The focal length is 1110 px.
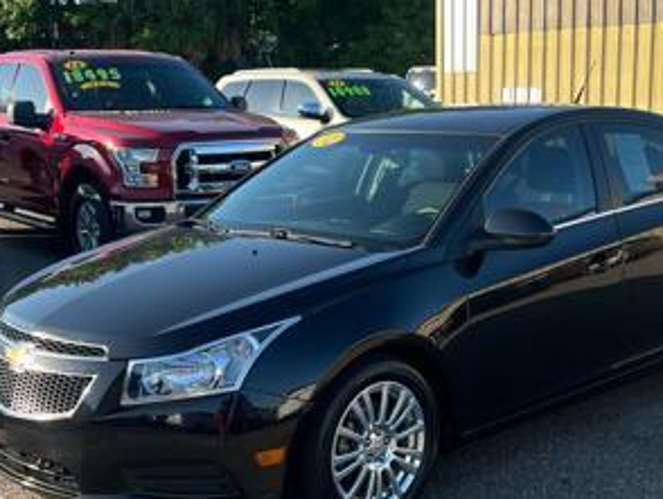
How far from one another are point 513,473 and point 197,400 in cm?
169

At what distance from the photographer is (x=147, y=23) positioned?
34162mm

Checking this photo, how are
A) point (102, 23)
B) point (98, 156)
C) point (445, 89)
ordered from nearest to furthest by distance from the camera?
point (98, 156) → point (445, 89) → point (102, 23)

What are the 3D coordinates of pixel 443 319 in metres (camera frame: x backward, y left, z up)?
(-4.55, -0.46, -0.29)

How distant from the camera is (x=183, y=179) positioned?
9607 mm

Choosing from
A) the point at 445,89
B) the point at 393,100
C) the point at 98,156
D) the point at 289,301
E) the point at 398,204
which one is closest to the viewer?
the point at 289,301

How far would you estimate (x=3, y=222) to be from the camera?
14.0 m

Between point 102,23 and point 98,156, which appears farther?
point 102,23

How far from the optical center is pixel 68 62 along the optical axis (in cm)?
1116

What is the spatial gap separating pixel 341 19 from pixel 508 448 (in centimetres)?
3409

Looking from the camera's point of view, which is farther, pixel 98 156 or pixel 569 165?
pixel 98 156

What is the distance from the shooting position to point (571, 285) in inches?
202

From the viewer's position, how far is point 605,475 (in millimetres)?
4874

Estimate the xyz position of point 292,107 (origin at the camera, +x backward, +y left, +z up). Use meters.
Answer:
(-14.43, 0.50, 1.80)

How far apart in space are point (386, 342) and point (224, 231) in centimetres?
132

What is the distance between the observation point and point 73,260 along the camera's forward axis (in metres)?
5.31

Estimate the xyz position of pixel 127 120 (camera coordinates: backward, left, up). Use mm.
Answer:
(-10103, 1813, 1133)

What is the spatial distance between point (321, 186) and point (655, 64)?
41.1ft

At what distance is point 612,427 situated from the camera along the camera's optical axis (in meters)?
5.52

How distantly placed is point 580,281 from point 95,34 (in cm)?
3160

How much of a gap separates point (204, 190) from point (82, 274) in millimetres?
4776

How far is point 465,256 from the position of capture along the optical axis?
186 inches

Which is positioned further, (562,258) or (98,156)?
(98,156)
